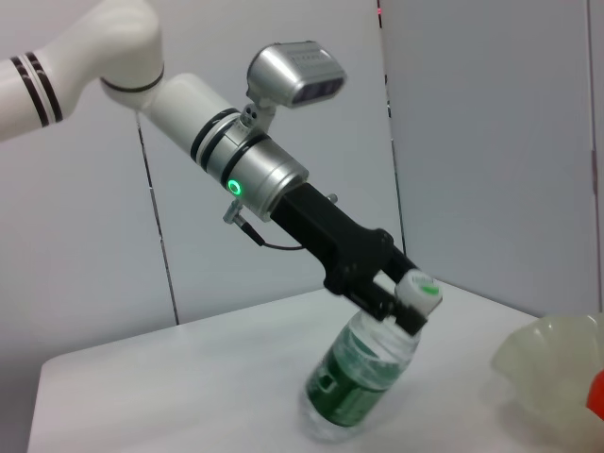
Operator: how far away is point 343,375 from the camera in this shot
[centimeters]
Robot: 47.3 centimeters.
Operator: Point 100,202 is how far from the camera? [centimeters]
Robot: 83.4 centimeters.
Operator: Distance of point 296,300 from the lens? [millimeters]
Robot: 923 millimeters.
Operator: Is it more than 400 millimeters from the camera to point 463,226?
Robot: Yes.
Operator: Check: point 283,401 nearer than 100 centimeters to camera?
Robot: Yes.
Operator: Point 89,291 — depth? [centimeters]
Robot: 84.7 centimeters.
